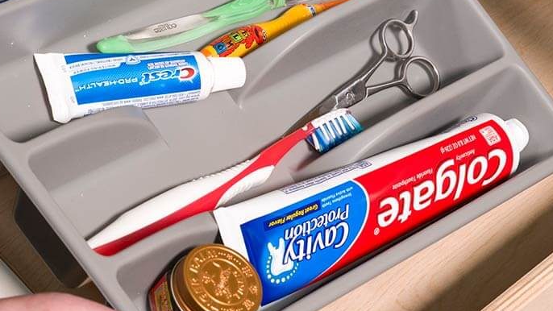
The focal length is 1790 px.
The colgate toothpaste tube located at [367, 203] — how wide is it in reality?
Around 4.9 centimetres.
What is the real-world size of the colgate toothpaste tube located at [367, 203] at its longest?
Around 17.4 centimetres.
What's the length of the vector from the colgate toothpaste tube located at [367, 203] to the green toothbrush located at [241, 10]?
Around 16.5 centimetres.
